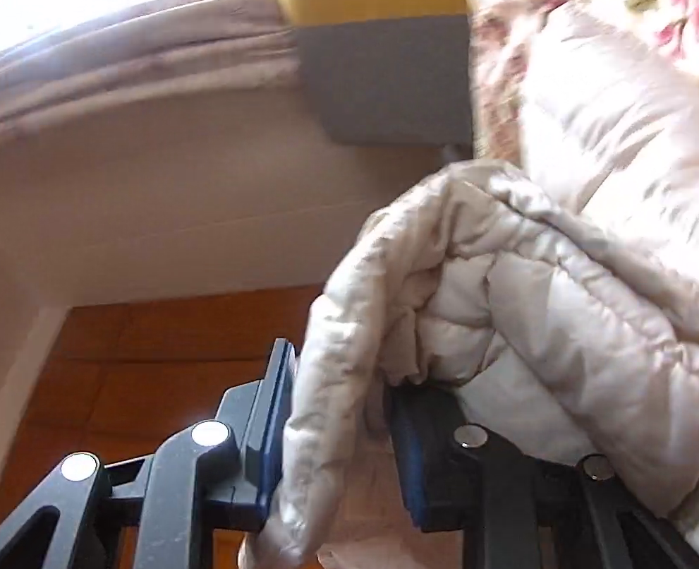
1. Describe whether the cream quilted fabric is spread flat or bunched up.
It is bunched up and folded over.
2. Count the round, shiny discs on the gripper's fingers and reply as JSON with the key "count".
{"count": 4}
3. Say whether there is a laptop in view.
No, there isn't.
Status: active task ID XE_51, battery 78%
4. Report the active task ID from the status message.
XE_51
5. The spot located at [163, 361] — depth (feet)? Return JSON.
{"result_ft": 6.3}
